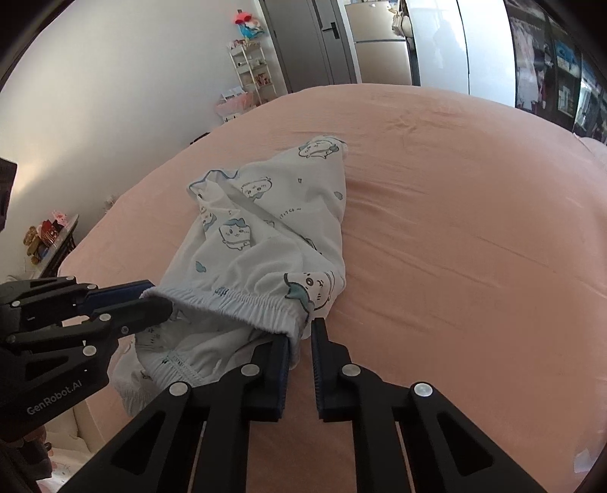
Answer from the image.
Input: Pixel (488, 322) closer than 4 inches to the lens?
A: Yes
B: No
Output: B
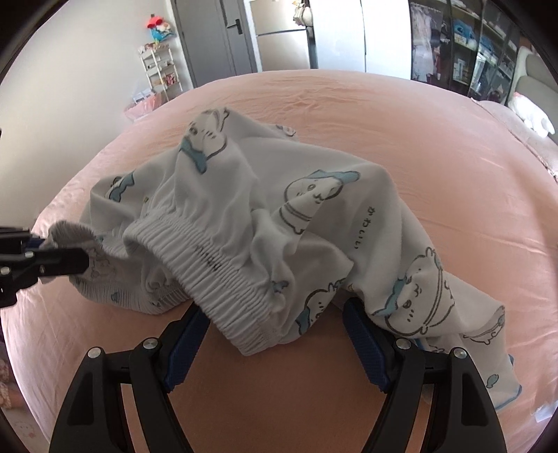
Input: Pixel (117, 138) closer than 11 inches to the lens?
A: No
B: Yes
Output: A
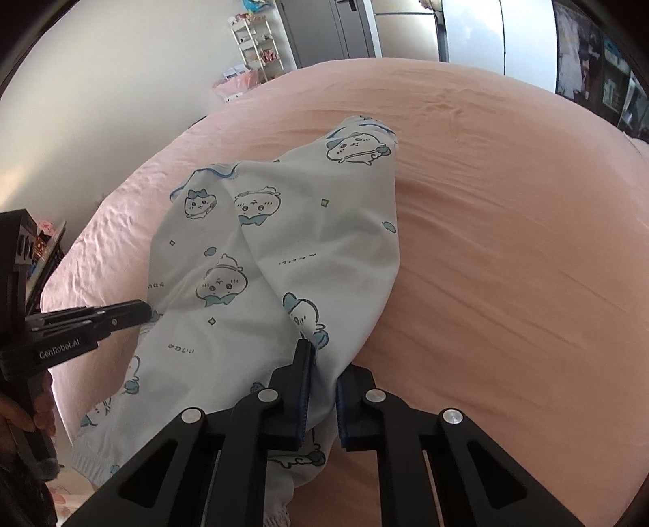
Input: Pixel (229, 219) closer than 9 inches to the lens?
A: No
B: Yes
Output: B
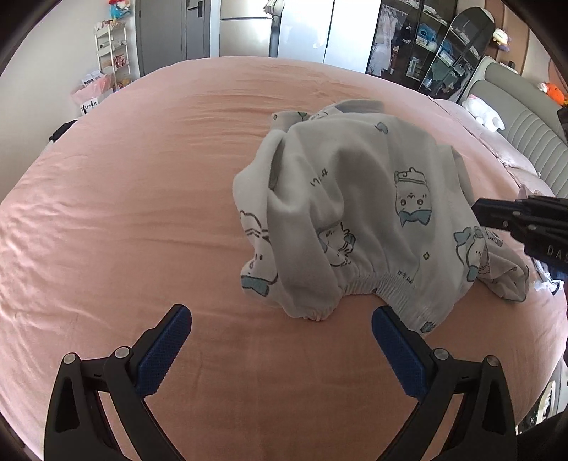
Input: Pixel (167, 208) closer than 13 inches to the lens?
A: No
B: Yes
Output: B
